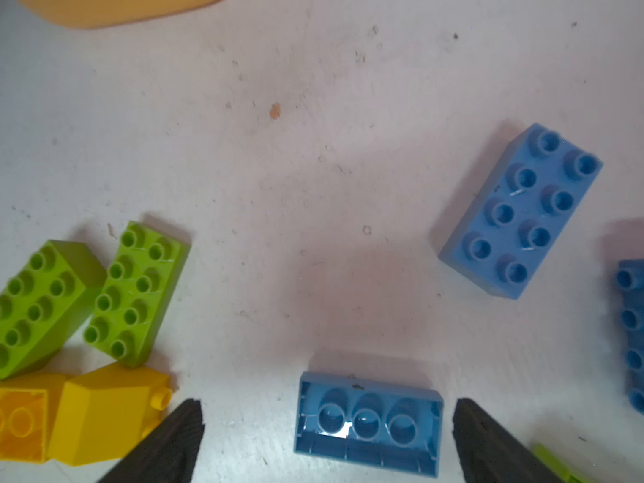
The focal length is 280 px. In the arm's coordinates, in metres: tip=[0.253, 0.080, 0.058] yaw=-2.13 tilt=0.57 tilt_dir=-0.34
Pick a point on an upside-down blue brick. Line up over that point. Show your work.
Upside-down blue brick: pixel (367, 424)
Where the gripper would land: (333, 372)
Error right in the picture ~ 0.016 m
Error up in the picture ~ -0.020 m
Picture right, in the arm's axes = (cos(yaw), sin(yaw)) = (cos(-2.13), sin(-2.13)) = (-0.531, -0.848)
Picture up, in the arm's axes = (-sin(yaw), cos(yaw)) = (0.848, -0.531)
Move = error right * picture right + error up * picture up = 0.016 * (-0.531, -0.848) + (-0.020) * (0.848, -0.531) = (-0.025, -0.003) m
New position = tip + move = (0.253, 0.080) + (-0.025, -0.003) = (0.228, 0.077) m
Distance to move = sqrt((-0.025)**2 + (-0.003)**2) = 0.025 m
Lined up to begin with (within 0.02 m)? 0.025 >= 0.02, so no
